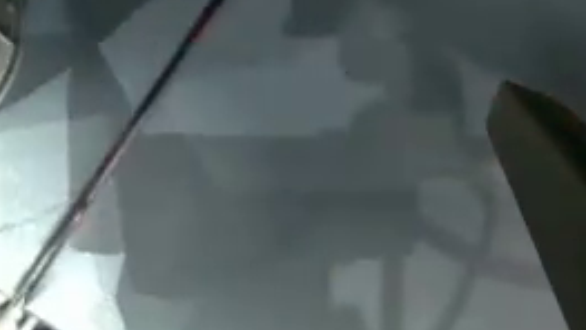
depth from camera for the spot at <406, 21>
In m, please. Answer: 0.231m
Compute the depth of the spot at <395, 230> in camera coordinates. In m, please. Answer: 0.228m
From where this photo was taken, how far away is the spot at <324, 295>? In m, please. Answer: 0.223m
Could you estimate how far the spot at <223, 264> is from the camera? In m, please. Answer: 0.217m
